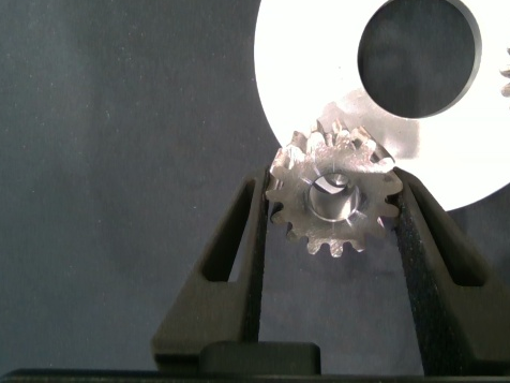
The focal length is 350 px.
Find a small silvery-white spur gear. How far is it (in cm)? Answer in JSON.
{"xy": [334, 178], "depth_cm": 11.0}
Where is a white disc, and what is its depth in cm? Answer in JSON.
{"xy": [467, 147], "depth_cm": 15.3}
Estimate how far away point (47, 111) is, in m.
0.166
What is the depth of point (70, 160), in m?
0.172
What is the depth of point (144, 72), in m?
0.159
